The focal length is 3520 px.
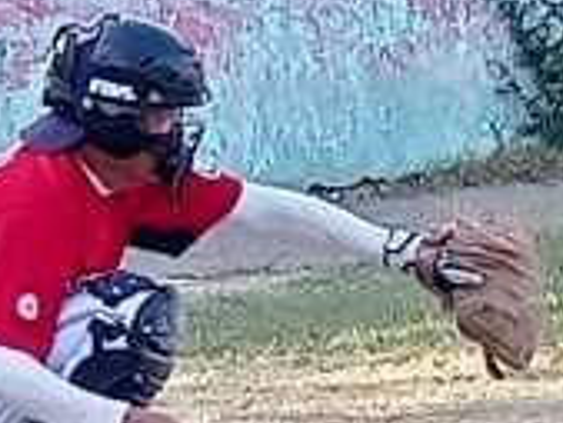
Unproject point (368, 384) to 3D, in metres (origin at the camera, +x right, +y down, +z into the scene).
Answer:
(0.27, 0.54, 10.92)

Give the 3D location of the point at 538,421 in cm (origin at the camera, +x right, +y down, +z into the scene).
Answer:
(71, 58, 979)

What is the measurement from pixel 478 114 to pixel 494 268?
13.6 meters

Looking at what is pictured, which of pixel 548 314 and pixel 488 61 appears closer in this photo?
pixel 548 314

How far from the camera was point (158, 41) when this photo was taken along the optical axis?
23.3ft

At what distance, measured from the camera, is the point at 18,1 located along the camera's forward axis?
18340 millimetres

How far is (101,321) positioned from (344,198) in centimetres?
1243

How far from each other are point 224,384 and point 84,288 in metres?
3.87

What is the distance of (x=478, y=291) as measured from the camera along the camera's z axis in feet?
24.6

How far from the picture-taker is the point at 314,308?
43.7ft

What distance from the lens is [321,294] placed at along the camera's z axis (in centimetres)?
1387

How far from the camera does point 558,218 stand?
1728cm

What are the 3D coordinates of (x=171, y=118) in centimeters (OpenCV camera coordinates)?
(-22, -19, 712)

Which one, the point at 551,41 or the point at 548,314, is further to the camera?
the point at 551,41

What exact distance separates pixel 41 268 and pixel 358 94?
13.2 metres

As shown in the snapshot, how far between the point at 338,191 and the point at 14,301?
12.8 meters

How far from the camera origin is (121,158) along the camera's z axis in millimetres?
7178

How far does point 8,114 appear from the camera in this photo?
718 inches

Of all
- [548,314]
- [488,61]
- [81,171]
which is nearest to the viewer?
[81,171]

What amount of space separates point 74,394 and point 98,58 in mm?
679

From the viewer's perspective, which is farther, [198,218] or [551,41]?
[551,41]

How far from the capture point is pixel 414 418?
10.1 m

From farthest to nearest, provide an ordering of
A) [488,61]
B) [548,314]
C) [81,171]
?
[488,61] > [548,314] > [81,171]
